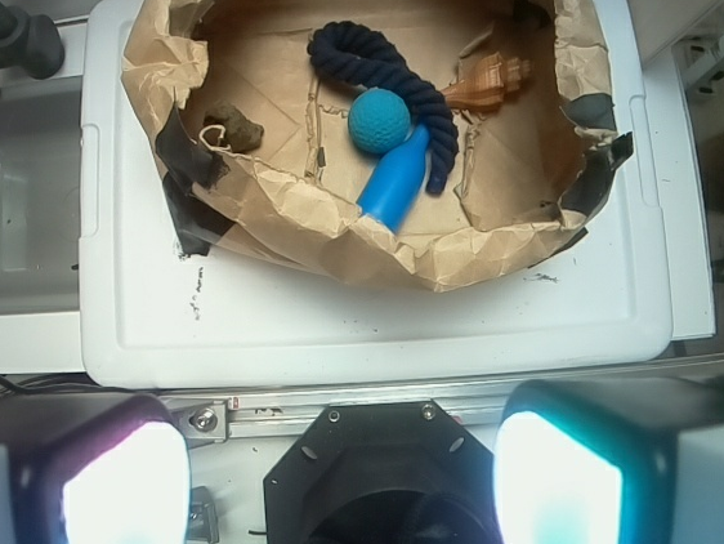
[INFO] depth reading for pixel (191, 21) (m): 0.209
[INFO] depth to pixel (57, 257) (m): 0.309
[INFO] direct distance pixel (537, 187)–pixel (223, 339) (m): 0.237
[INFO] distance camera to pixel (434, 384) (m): 0.293
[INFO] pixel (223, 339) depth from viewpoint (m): 0.286
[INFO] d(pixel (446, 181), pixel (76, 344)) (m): 0.293
